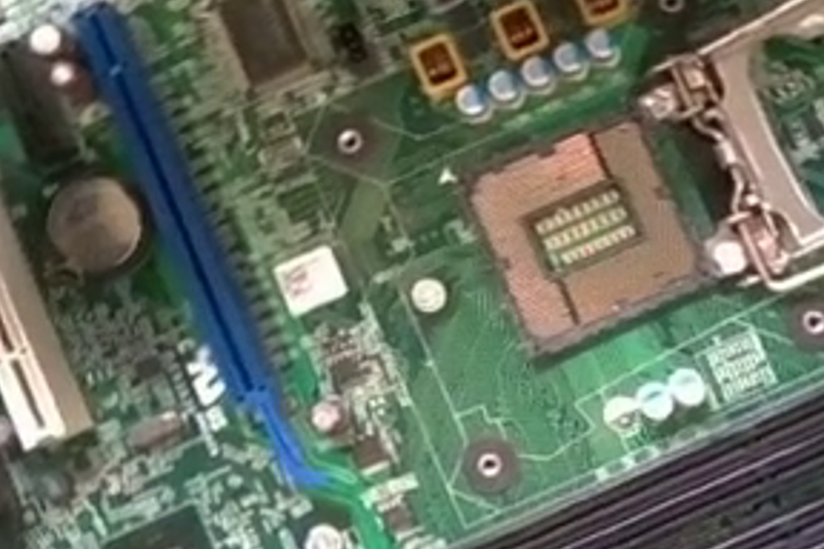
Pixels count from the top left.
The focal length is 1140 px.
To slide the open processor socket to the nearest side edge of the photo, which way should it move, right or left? Right
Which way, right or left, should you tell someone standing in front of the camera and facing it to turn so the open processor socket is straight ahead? Left
